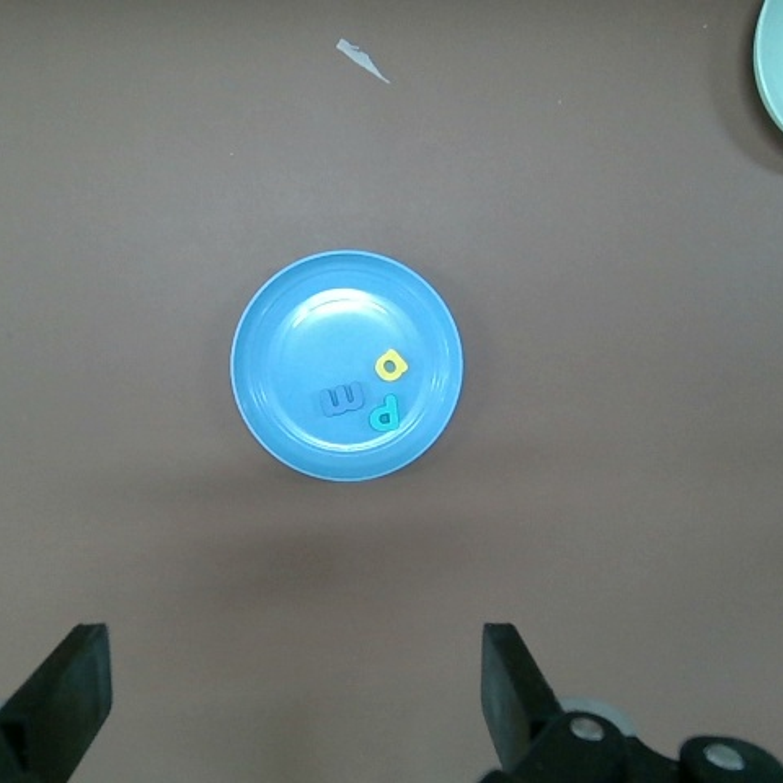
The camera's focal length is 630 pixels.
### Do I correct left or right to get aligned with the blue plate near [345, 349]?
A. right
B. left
A

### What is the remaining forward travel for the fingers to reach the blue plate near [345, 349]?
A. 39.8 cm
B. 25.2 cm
A

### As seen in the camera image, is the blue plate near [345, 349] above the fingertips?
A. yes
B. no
A

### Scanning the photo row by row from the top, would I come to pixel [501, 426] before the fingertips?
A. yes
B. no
A

